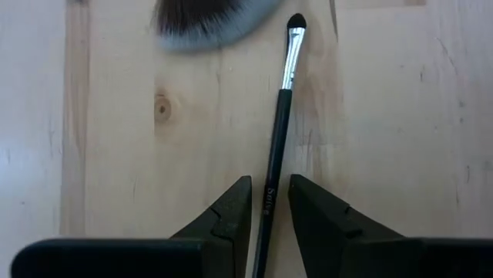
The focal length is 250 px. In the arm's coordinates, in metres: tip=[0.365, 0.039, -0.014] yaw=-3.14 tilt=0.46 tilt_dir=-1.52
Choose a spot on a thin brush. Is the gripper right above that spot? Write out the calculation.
Thin brush: at (277, 124)
Spot straight below the gripper: (271, 185)
Offset right in the image: about 0.002 m
Offset up in the image: about 0.027 m
Image right, in the arm's axes = (cos(yaw), sin(yaw)) = (cos(-3.14), sin(-3.14)) = (-1.000, -0.002)
Image up, in the arm's axes = (-sin(yaw), cos(yaw)) = (0.002, -1.000)
Move = offset right * image right + offset up * image up = 0.002 * (-1.000, -0.002) + 0.027 * (0.002, -1.000) = (-0.002, -0.027) m
New position = tip + move = (0.365, 0.039) + (-0.002, -0.027) = (0.363, 0.012) m
Distance to move = sqrt((-0.002)^2 + (-0.027)^2) = 0.027 m
Lined up (within 0.02 m)? 0.027 >= 0.02, so no
